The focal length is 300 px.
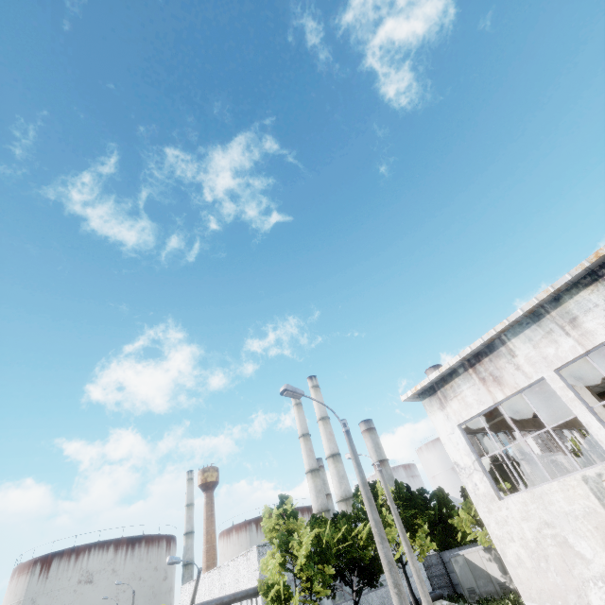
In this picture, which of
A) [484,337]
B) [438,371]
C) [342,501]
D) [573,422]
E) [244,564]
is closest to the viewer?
[484,337]

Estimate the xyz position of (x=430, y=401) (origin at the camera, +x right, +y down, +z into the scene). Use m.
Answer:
(5.66, 4.37, 13.38)

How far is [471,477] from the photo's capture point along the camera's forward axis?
11.4 meters

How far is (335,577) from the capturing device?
21.5 m

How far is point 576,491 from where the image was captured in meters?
8.86

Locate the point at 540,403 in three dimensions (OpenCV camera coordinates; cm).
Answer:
(1498, 634, 1906)

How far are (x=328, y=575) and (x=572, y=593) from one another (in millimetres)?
17254

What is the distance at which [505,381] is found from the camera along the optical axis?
11.0 metres

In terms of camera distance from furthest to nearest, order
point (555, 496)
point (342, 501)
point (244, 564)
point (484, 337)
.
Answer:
point (342, 501)
point (244, 564)
point (484, 337)
point (555, 496)

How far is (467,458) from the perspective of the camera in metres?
11.6

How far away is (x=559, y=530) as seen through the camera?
9008 mm

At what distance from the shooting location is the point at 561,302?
10008 millimetres

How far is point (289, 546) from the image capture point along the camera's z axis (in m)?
21.1

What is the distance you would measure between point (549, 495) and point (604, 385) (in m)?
17.4

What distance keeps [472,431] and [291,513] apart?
16046mm

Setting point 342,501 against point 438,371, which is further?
point 342,501

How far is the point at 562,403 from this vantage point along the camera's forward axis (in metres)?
20.8

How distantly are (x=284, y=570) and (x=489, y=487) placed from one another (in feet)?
53.1

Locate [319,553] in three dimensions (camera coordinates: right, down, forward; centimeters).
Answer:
(125, 1790, 2158)

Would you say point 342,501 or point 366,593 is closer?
point 366,593

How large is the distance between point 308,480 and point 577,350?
2065 inches

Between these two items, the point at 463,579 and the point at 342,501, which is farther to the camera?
the point at 342,501

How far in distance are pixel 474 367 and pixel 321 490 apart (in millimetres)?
48778
